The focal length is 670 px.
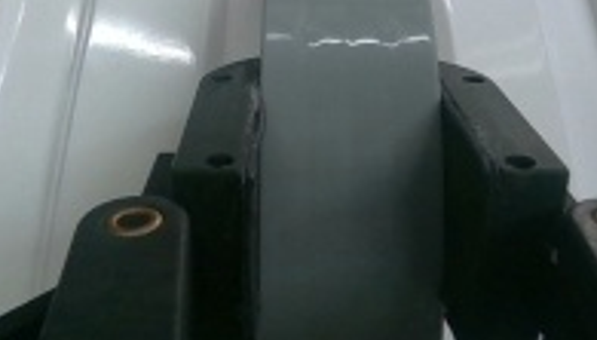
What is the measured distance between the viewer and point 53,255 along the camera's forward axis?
10.2 centimetres

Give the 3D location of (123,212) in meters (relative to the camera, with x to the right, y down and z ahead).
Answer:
(-0.019, 0.005, 0.074)

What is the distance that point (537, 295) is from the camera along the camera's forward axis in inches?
3.21

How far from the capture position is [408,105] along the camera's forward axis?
93 millimetres

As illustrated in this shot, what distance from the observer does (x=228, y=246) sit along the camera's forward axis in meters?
0.08

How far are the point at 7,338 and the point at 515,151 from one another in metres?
0.06

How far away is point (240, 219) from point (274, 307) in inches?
0.64

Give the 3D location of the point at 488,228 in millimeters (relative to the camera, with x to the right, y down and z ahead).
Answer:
(22, 6, 78)

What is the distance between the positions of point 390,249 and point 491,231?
16mm

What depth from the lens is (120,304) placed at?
0.200 feet

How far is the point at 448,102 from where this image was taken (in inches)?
3.67

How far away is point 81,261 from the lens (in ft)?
0.22

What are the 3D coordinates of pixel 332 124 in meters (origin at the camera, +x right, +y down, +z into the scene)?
(0.005, -0.007, 0.093)

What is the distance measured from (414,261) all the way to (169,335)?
0.04 meters

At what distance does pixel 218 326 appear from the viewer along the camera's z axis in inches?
3.17

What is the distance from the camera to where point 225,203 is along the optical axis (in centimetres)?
7.7
